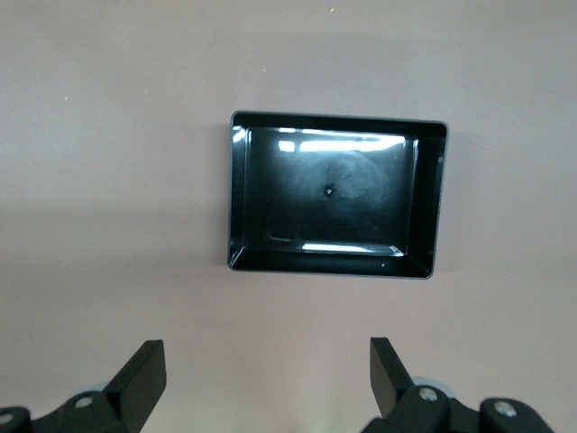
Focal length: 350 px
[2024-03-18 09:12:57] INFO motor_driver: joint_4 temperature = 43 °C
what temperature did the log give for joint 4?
43 °c
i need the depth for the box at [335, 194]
Roughly 0.622 meters.
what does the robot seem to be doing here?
it's hard to say for sure, but the open gripper seems to be hovering over a surface, maybe about to reach for something.
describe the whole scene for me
a glossy black rectangular tray sits empty on a plain, pale surface, with bright light reflecting off its inside. two dark gripper fingers poke in from the bottom corners, spread apart and not holding anything.
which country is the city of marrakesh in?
marrakesh is in morocco.
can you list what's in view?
there's a shiny black rectangular tray, a pale surface under it, and two dark gripper fingers at the bottom edge.
